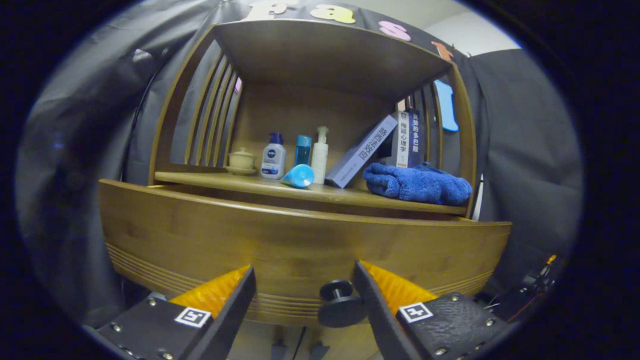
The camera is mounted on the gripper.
From the viewpoint of this photo, the countertop near column 300, row 191 is 248 mm away.
Between the pump bottle near column 320, row 155 and point column 265, row 292, the one lying at greater depth is the pump bottle near column 320, row 155.
From the viewpoint of this photo, the folded blue towel near column 417, row 184 is 277 mm away.
The small lidded cup near column 241, row 160 appears at a camera distance of 479 mm.
